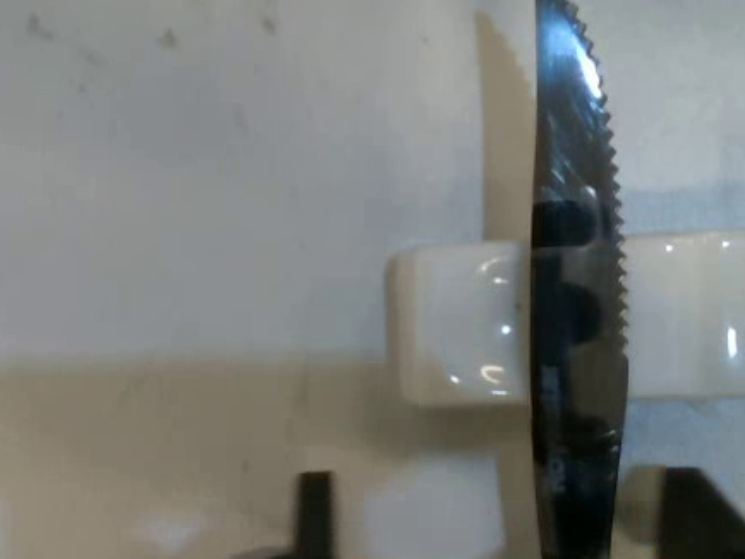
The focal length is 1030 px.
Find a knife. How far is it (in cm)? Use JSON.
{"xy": [577, 280], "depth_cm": 18.5}
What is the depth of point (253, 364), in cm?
21.2
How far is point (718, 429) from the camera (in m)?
0.206
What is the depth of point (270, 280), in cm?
21.2
